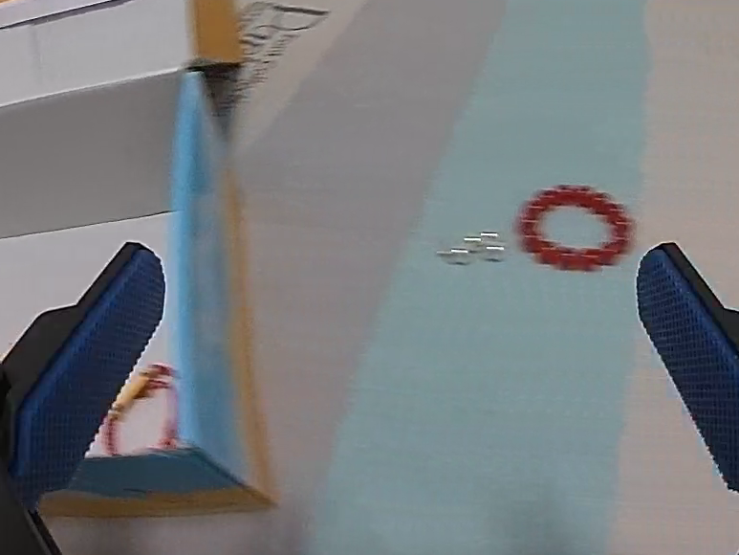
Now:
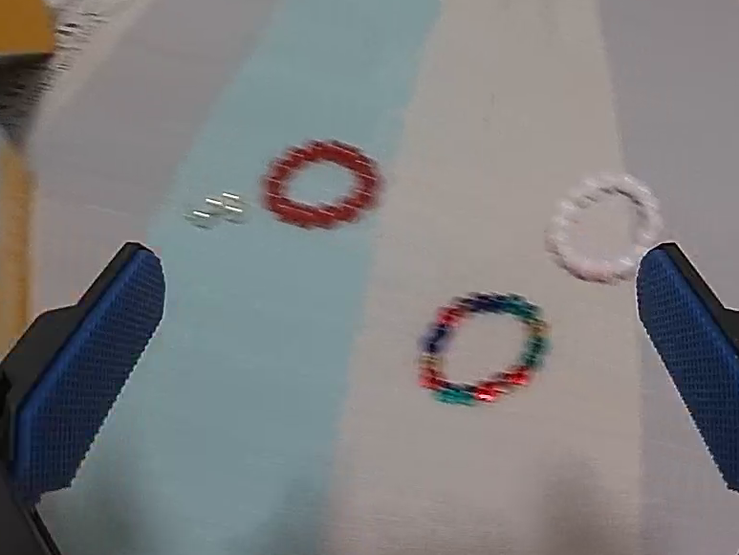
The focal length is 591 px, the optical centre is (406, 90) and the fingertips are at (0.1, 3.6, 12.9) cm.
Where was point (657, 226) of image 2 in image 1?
out of view
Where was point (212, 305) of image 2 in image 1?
[476, 343]
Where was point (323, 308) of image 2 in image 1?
[594, 348]
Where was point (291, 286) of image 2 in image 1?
[560, 326]
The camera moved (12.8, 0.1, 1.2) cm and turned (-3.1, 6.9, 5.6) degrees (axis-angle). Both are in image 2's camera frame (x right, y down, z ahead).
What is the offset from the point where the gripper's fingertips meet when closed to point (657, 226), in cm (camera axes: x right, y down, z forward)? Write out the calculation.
In image 1: out of view, so can't triangulate
Estimated depth ≈ 31.5 cm
Right of the camera ≈ 14.6 cm
Down from the camera ≈ 7.9 cm
From the fingertips = (right, down, depth) − fingertips = (14.6, 7.9, 31.5) − (0.1, 3.6, 12.9) = (14.5, 4.3, 18.6) cm
Between the fingers? no
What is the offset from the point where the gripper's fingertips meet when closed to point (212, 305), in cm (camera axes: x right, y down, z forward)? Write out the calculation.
In image 1: (476, 343)
Lens distortion: too large to triangulate
Estimated depth ≈ 31.2 cm
Right of the camera ≈ -11.2 cm
Down from the camera ≈ 12.4 cm
From the fingertips = (right, down, depth) − fingertips = (-11.2, 12.4, 31.2) − (0.1, 3.6, 12.9) = (-11.3, 8.8, 18.3) cm
Between the fingers? no
